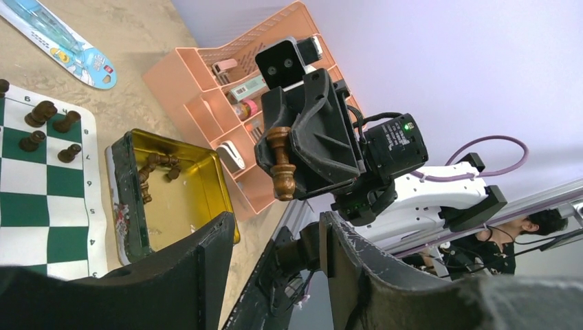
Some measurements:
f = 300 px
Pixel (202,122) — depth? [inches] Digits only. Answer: 21.7
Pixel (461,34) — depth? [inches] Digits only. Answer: 26.1
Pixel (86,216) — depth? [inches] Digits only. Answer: 13.2
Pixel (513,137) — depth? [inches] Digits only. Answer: 28.2
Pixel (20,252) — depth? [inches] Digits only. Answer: 10.8
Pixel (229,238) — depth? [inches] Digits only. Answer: 5.1
